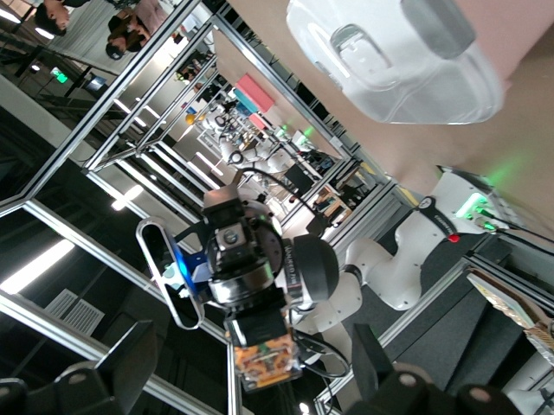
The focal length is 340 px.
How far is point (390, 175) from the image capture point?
157.6 centimetres

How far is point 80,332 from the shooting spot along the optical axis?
103.0cm

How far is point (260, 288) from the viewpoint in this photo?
13.60 inches

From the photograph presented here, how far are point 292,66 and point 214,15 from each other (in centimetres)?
83.8

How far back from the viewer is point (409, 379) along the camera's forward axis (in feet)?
0.338

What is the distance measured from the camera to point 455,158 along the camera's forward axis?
2.808 ft

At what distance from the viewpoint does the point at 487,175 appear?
790mm

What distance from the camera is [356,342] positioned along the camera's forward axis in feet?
0.453

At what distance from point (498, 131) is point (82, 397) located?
0.724 metres

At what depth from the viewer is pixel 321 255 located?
443 millimetres

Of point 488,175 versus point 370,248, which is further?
point 370,248

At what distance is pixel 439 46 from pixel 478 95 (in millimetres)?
57

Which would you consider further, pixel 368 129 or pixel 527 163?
pixel 368 129

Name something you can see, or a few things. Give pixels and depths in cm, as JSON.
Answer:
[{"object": "switch", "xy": [266, 362], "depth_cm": 35.8}]

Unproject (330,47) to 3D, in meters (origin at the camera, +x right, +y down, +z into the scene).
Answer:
(0.072, -0.226, 0.468)

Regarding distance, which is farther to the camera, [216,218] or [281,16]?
[281,16]

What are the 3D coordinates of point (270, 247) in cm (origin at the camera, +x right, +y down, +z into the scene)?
(-1.1, 4.7, 41.0)

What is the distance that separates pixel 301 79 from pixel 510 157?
3.157 ft
